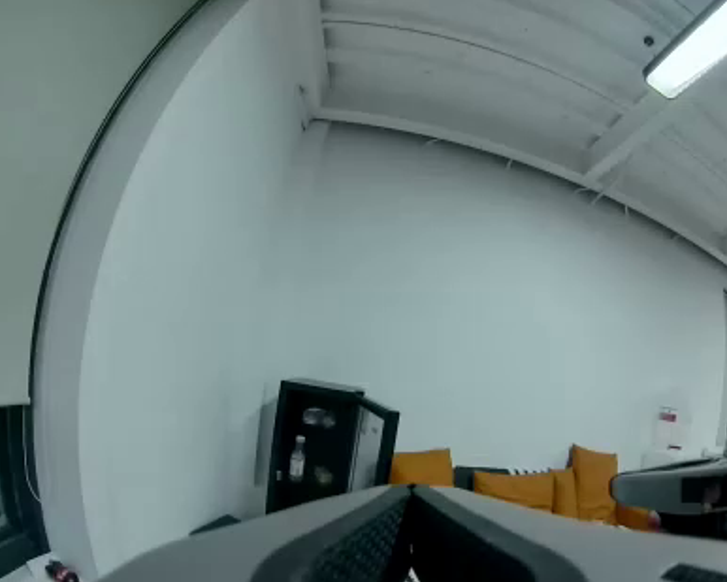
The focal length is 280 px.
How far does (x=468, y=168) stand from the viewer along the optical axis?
1862 mm

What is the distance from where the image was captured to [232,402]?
4.702 ft

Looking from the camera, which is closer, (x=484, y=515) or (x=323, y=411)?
(x=484, y=515)

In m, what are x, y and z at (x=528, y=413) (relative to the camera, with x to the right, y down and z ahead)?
(1.004, 0.726, 1.437)

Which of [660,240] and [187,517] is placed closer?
[187,517]

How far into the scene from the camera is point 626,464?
1.287m

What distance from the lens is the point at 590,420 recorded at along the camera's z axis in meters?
1.399

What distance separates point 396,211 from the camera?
69.89 inches

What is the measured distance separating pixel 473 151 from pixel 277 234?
1.446m

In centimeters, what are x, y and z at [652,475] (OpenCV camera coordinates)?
(22.1, 13.2, 12.0)

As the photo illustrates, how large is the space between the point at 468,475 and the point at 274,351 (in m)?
1.322

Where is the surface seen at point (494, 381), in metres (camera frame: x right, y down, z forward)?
(0.772, 0.520, 1.497)

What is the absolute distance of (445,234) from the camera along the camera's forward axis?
5.684ft

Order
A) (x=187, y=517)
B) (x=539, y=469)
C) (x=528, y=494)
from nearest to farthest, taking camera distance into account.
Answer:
(x=187, y=517) < (x=528, y=494) < (x=539, y=469)

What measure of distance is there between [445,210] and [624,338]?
159.9 cm

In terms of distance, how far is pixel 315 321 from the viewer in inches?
63.47

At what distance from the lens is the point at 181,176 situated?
870 mm

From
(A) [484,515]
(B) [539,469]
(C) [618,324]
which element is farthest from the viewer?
(C) [618,324]

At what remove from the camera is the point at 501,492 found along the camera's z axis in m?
1.152

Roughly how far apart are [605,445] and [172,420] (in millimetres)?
2519

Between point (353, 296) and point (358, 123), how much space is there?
1192mm

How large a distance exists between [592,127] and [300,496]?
9.033 feet
